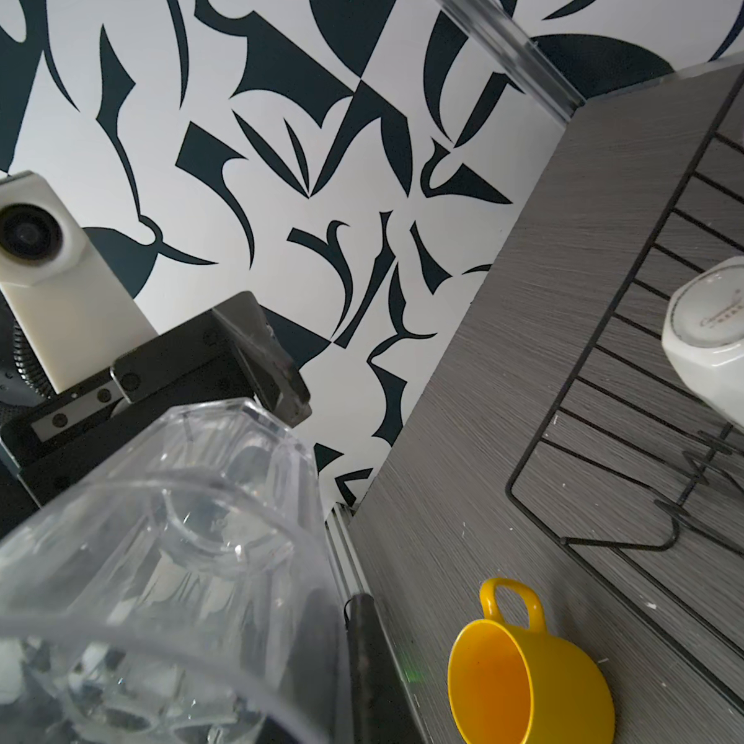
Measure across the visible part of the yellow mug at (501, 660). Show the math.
Actual size ≈ 10.6 cm
Edges: (449, 660), (593, 660)
Size in pixels = 593 − 449 = 144 px
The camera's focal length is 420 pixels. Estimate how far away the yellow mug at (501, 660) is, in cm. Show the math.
Depth = focal length × actual size ÷ size in pixels = 420 × 10.6 ÷ 144 = 30.9 cm
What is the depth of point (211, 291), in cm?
58.7
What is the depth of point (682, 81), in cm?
46.4
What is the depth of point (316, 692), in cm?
6.1
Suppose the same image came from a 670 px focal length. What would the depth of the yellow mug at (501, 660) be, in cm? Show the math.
Depth = focal length × actual size ÷ size in pixels = 670 × 10.6 ÷ 144 = 49.3 cm
